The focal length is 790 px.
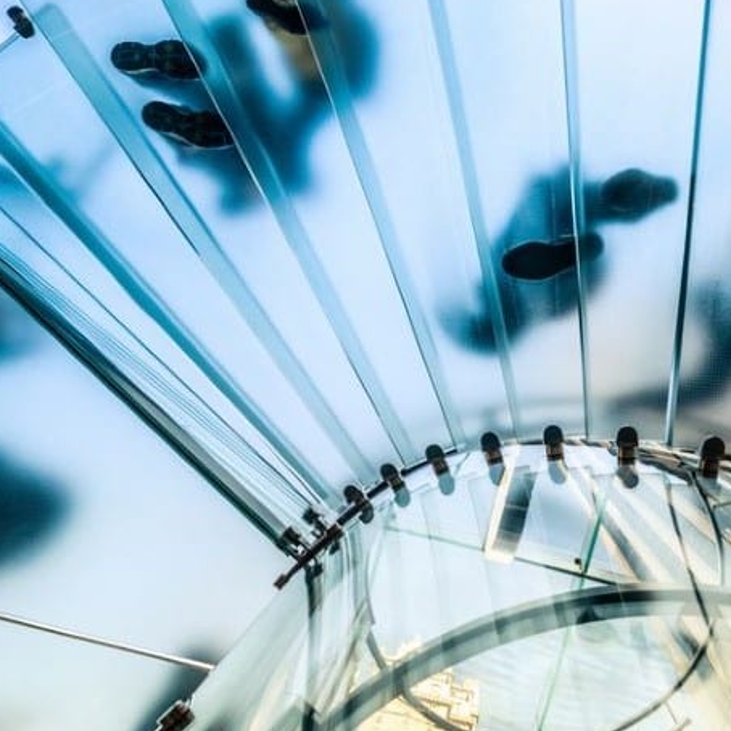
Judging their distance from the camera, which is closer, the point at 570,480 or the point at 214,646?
the point at 570,480

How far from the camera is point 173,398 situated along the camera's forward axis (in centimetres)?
568

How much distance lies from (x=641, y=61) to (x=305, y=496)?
12.5 feet

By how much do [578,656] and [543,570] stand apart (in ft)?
3.91

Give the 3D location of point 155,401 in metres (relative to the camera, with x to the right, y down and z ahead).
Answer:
(-1.51, 0.28, 5.84)

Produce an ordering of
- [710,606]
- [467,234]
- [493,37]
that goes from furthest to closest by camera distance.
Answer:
[467,234], [493,37], [710,606]

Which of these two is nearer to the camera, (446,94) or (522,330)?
(446,94)

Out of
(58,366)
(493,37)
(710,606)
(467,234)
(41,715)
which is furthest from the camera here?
(41,715)

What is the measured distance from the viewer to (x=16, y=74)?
4.29 m

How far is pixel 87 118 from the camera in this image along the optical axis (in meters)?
4.37

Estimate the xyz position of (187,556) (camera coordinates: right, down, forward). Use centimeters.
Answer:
(-154, 168, 688)

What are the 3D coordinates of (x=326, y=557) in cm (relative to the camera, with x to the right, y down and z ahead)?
(-25, 127, 509)

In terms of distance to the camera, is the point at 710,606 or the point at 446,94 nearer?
the point at 710,606

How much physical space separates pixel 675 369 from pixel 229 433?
309 cm

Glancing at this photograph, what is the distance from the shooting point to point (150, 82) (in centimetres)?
419

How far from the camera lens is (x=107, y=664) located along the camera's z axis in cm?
651

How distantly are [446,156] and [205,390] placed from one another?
7.74 feet

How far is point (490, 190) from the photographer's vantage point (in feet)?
14.3

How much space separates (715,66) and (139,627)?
20.7 feet

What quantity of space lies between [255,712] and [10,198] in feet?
10.8

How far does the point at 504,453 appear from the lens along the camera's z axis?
5386mm

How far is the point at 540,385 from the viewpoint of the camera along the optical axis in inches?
209

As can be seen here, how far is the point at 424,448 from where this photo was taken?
5.85 meters
